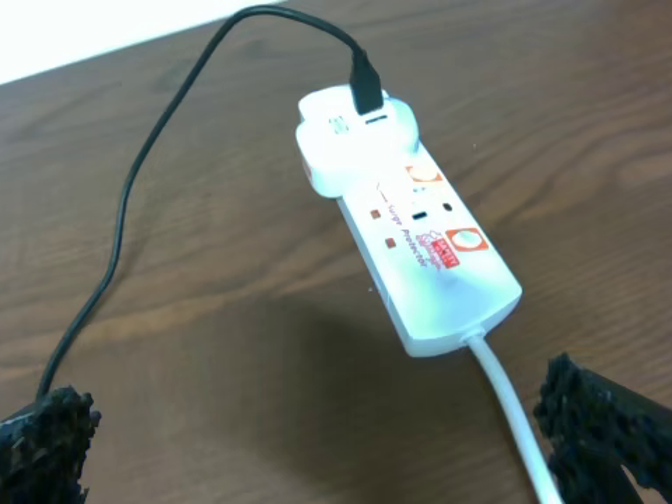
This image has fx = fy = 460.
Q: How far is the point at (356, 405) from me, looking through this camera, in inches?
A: Maybe 9.1in.
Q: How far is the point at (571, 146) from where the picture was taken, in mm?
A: About 326mm.
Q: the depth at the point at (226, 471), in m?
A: Around 0.217m.
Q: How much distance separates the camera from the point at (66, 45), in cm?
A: I'd say 44.9cm.
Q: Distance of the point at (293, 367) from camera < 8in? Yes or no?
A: no
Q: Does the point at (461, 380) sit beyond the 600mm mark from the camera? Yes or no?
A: no
